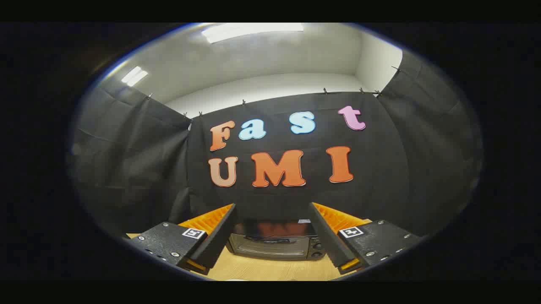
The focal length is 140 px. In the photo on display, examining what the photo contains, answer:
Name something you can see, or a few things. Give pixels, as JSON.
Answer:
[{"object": "toaster oven", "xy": [277, 242]}, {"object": "wooden worktop", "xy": [270, 269]}]

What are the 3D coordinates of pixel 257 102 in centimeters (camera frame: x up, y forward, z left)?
(58.3, 118.0, 15.6)

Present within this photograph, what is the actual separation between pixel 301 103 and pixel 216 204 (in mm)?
1226

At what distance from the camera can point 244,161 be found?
1061 millimetres

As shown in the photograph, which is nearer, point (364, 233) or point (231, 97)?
point (364, 233)

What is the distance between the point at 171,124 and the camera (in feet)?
3.378

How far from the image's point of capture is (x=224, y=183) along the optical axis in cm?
106.6

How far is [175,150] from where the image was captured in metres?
1.050

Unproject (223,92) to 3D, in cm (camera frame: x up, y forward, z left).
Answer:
(143.4, 225.4, 97.5)

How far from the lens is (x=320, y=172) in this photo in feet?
2.969

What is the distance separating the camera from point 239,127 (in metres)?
1.146

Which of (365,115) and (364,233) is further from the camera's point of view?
(365,115)

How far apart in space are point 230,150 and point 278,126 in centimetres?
44.8

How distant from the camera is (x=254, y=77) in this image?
7.503 feet

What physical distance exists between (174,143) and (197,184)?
1.642ft

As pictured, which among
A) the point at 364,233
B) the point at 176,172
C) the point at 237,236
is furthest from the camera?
the point at 176,172

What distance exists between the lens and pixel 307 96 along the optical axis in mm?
1088

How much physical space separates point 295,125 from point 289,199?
634 mm
